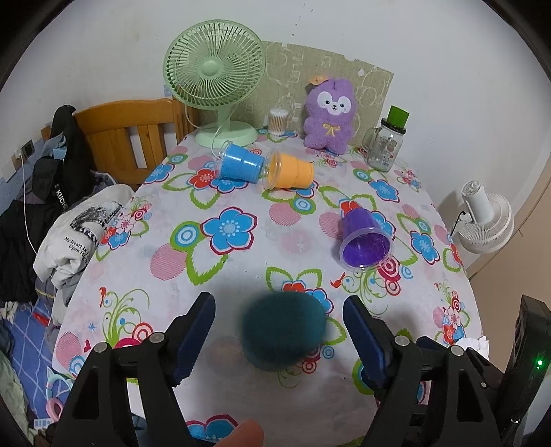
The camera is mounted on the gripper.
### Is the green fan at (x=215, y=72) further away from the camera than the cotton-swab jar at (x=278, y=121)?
No.

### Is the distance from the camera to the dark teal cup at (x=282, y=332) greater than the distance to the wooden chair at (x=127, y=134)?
No.

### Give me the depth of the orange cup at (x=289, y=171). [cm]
Estimated at 35.3 cm.

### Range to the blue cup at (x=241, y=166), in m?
0.362 m or so.

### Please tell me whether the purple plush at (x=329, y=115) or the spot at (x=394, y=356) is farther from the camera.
The purple plush at (x=329, y=115) is farther.

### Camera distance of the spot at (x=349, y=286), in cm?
The camera is 27.8 cm from the spot at (x=349, y=286).

